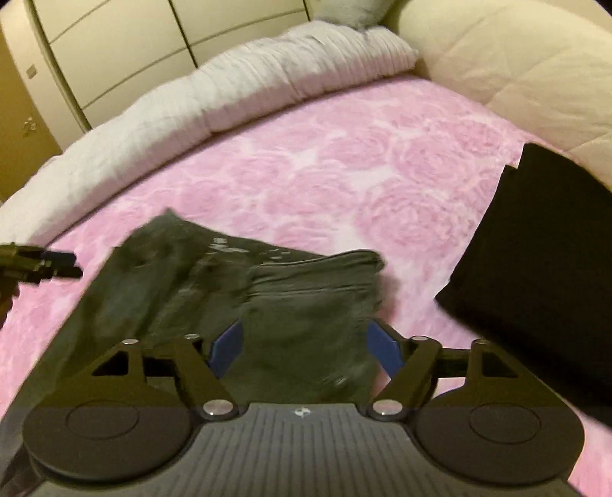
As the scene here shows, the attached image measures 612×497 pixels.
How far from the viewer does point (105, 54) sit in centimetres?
112.0

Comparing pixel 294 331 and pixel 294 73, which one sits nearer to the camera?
pixel 294 331

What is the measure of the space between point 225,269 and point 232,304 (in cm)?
4.9

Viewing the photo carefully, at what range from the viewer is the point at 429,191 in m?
0.308

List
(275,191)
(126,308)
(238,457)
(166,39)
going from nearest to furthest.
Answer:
(238,457) → (126,308) → (275,191) → (166,39)

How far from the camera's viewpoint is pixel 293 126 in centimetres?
50.2

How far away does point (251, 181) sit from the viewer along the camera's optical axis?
1.383ft

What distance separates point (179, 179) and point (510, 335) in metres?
0.566

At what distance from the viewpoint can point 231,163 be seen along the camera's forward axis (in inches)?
18.88

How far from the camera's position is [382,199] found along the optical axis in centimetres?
32.1

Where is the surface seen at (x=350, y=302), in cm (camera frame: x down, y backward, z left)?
(3.7, -22.8, -4.0)

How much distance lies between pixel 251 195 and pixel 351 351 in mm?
272

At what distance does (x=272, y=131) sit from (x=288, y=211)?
0.840ft

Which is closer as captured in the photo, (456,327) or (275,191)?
(456,327)

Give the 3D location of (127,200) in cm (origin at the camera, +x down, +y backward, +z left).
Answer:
(-12.7, -53.8, 39.3)

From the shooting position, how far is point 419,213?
291 mm

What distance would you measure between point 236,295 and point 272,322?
0.057 meters

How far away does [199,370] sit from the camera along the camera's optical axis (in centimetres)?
7.1

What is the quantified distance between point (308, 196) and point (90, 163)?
63.4 cm

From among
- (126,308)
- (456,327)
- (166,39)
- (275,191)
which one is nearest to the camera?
(456,327)

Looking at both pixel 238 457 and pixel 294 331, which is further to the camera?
pixel 294 331

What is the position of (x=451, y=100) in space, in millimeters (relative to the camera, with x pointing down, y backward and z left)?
(-309, -436, -296)

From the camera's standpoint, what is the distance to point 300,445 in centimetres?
4.4
